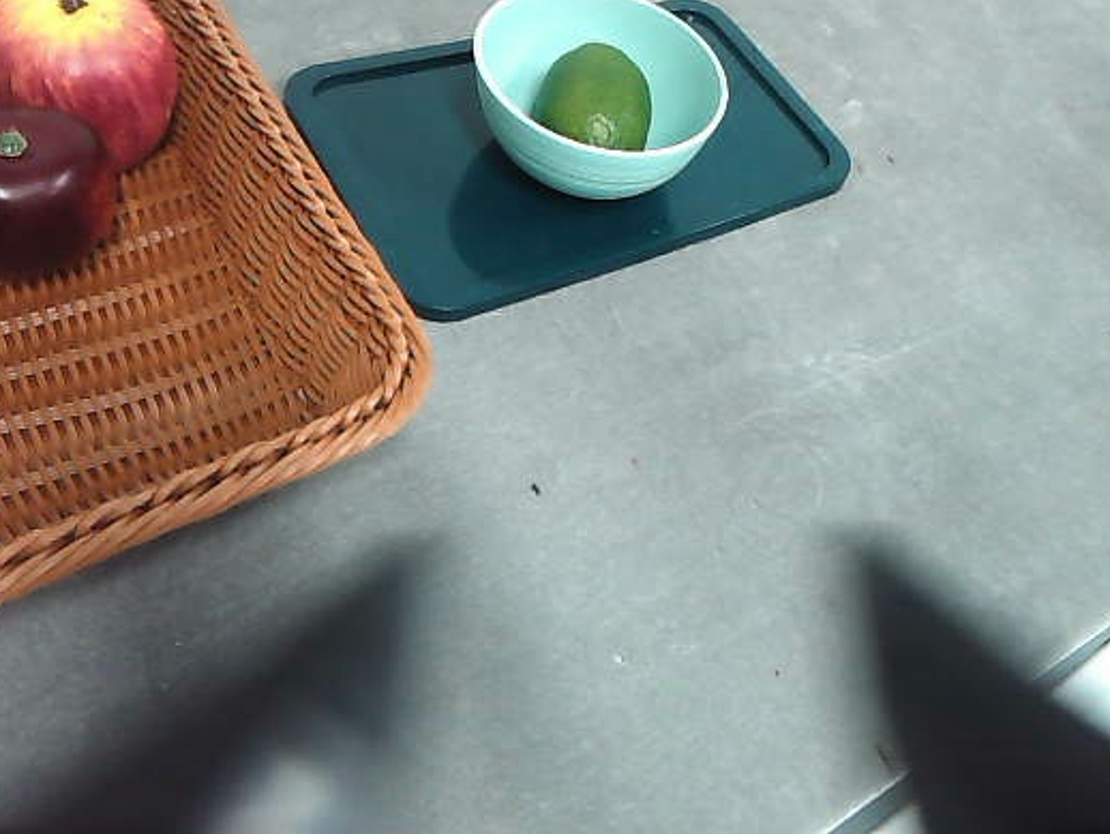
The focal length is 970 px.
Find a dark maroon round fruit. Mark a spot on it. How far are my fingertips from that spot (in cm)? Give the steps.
Where the fingertips would meet: pixel (645, 554), depth ≈ 12.3 cm
Dark maroon round fruit: pixel (18, 183), depth ≈ 32.9 cm
Ahead = object depth - fingertip depth = 32.9 - 12.3 = 20.6 cm
Right of the fingertips ≈ -20.9 cm
Down from the fingertips ≈ -7.6 cm
Distance = √(ahead² + right² + down²) = √(20.6² + (-20.9)² + (-7.6)²) = 30.3 cm
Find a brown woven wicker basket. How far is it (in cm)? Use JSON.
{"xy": [196, 365], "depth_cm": 36.6}
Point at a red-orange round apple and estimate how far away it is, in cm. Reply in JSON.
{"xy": [82, 61], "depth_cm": 36.1}
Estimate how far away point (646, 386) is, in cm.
42.1
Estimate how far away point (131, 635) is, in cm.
31.5
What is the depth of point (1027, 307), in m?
0.507
